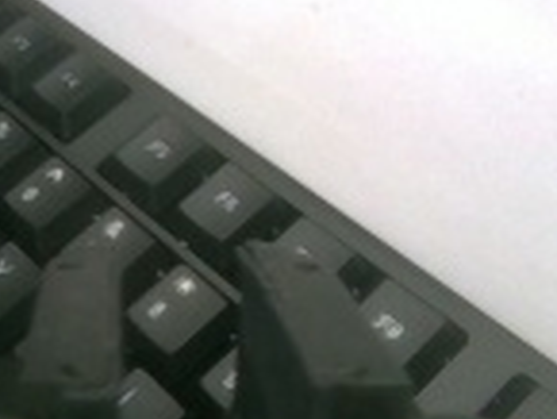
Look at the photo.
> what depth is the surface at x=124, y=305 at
approximately 14.8 cm
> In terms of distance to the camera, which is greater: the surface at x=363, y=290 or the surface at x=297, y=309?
the surface at x=363, y=290
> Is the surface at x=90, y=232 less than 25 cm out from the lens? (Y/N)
Y
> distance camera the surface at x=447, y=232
approximately 18.1 cm
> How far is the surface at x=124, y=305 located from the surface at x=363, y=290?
approximately 4.2 cm
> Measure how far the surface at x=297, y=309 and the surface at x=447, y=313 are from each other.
approximately 6.6 cm
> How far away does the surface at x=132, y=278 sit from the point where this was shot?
approximately 15.1 cm
